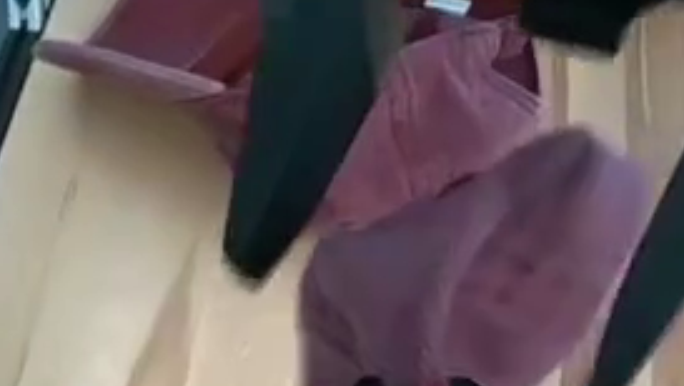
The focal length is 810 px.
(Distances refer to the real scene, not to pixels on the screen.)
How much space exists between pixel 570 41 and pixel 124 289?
0.30 m

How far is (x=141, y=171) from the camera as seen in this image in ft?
1.49

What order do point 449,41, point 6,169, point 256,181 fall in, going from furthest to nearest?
1. point 6,169
2. point 449,41
3. point 256,181

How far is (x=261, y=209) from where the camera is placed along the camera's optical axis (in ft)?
0.38

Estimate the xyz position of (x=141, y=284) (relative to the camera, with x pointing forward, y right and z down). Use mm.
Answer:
(420, -104, 48)

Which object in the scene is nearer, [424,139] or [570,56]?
[424,139]

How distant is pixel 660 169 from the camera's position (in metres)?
0.45

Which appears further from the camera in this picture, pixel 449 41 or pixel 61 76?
pixel 61 76

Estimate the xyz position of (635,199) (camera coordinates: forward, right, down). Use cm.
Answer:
(15.2, 5.4, 0.1)

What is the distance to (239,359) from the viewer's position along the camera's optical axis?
39.8 cm

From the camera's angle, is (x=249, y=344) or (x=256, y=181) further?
(x=249, y=344)

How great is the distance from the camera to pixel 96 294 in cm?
41.8

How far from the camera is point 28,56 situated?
49.4cm

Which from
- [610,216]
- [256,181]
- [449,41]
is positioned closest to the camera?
[256,181]

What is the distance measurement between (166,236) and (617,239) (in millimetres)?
319

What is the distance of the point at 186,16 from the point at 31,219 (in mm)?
144

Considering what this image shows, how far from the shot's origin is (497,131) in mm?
384

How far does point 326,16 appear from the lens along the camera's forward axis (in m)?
0.12

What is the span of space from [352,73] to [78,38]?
0.40 m

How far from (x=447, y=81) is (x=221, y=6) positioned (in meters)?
0.17

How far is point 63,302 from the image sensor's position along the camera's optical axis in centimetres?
41.6

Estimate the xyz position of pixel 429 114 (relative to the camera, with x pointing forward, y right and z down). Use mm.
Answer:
(372, 39, -35)
